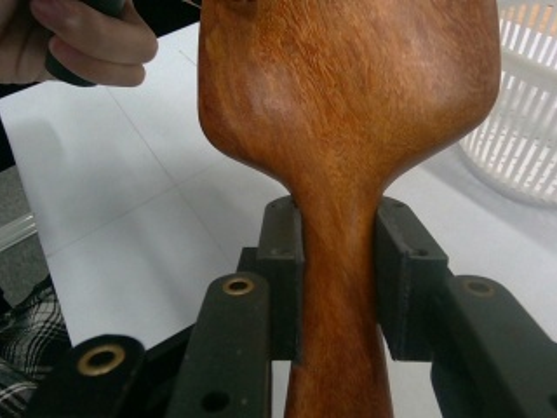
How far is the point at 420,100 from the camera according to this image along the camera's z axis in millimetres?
84

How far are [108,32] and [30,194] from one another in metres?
0.22

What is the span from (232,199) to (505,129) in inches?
7.72

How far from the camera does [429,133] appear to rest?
86 millimetres

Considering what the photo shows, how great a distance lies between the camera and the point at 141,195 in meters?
0.31

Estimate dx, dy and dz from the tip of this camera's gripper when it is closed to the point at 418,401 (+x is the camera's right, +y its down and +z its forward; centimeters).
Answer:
(5.8, 9.4, 8.0)

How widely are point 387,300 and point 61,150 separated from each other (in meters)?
0.37

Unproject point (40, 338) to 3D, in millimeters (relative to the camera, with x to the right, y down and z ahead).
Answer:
(-182, 100, 300)

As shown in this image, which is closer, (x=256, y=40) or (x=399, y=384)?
(x=256, y=40)

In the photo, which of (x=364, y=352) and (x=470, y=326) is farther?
(x=364, y=352)

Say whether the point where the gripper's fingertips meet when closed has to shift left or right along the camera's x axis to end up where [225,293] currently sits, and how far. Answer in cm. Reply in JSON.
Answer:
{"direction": "left", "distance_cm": 2.4}

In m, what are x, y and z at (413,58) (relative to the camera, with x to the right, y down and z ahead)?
(0.030, -0.034, 0.083)

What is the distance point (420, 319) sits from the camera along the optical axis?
0.07m

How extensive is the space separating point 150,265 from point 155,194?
0.07 m

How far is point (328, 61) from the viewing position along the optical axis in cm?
8.4

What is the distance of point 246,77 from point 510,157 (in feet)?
0.72

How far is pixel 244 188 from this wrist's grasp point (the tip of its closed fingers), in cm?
19.5

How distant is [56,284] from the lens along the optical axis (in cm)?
27.1

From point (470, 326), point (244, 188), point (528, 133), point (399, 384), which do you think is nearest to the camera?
point (470, 326)

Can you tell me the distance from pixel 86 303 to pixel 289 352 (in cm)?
22.8

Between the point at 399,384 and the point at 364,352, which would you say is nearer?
the point at 364,352

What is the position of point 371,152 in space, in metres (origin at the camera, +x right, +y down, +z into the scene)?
(0.022, -0.013, 0.087)

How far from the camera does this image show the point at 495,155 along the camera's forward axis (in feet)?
0.82

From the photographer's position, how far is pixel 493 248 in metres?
0.24

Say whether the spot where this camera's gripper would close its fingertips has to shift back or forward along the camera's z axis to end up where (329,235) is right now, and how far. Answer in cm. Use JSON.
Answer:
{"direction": "back", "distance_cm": 2.6}

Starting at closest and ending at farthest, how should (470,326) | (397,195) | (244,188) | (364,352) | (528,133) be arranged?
1. (470,326)
2. (364,352)
3. (528,133)
4. (397,195)
5. (244,188)

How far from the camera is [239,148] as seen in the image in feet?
0.30
